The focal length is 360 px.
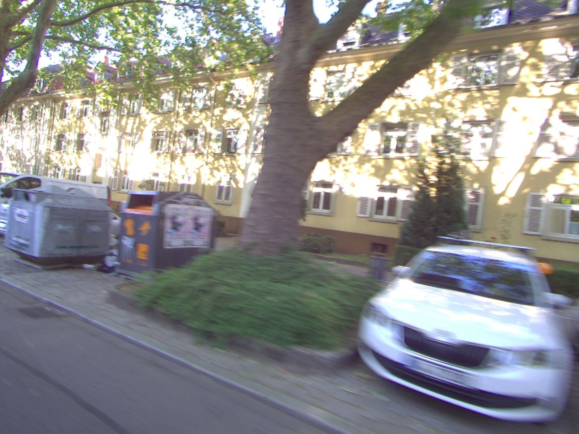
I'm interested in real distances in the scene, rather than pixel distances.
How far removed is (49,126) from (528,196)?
38.5 m

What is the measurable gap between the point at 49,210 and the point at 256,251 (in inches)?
168

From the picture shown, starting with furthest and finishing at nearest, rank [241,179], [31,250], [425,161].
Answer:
[241,179], [425,161], [31,250]

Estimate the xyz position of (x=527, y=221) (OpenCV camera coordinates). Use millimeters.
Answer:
(9397, 161, 14195)

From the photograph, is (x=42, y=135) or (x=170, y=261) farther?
(x=42, y=135)

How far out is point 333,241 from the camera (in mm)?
16975

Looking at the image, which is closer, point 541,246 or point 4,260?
point 4,260

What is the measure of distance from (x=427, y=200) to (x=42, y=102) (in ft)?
121

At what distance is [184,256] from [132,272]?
1.00 m

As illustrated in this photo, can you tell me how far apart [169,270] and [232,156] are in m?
16.4

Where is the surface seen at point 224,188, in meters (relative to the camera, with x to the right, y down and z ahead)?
(-4.09, -1.72, 22.36)

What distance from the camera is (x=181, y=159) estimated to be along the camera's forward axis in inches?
968

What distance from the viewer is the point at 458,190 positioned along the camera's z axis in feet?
43.0

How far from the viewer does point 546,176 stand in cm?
1404

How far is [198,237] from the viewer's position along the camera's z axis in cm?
756

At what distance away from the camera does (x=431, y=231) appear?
12.8 metres

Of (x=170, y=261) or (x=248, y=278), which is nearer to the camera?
(x=248, y=278)

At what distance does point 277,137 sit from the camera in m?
6.19

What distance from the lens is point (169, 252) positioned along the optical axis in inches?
273

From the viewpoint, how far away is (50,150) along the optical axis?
33.9 metres

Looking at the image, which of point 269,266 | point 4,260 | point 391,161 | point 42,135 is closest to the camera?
point 269,266

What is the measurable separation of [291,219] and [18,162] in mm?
41639

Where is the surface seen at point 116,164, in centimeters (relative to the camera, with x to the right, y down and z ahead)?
(-1378, -400, 2839)
